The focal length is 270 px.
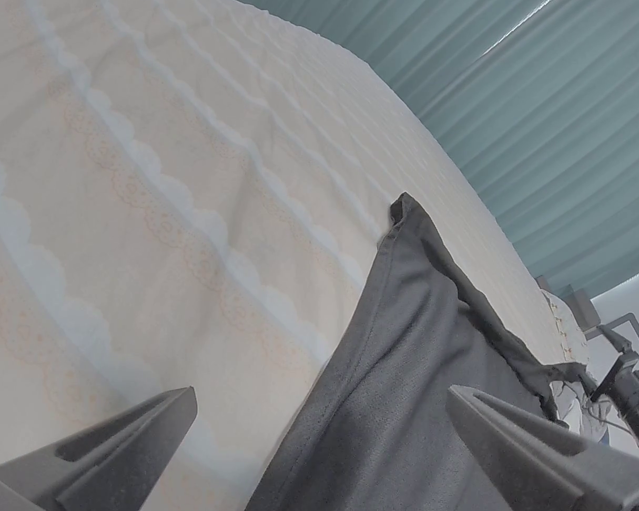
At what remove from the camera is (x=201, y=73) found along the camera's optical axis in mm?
207

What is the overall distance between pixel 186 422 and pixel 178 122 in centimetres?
17.7

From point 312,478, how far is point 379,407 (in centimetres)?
5.8

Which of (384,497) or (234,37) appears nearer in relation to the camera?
(384,497)

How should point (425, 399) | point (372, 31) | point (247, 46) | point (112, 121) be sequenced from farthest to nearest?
point (372, 31)
point (247, 46)
point (425, 399)
point (112, 121)

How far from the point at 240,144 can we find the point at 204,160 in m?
0.038

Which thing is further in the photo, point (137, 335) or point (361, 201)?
point (361, 201)

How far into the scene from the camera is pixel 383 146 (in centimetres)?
42.3

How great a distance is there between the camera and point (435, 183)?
1.817ft

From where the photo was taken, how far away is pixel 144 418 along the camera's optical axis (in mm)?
63

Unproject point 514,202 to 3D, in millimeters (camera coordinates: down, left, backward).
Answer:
(-308, -1123, -1354)

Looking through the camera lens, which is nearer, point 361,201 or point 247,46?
point 361,201

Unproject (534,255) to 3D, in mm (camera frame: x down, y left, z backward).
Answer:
(-6, -1342, -1432)

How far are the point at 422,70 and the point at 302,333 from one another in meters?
1.612

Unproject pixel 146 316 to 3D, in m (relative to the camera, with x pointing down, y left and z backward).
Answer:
(0.025, 0.071, -0.099)

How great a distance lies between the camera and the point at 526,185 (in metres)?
1.281

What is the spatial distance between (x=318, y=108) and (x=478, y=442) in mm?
365

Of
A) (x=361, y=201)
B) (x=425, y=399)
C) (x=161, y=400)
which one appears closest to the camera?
(x=161, y=400)

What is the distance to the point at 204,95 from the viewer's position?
195 millimetres

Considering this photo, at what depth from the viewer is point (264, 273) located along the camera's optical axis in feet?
0.493

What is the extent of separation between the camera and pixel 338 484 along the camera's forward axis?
0.344 ft

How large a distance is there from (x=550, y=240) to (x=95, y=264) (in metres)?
1.951

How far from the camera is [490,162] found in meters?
1.321
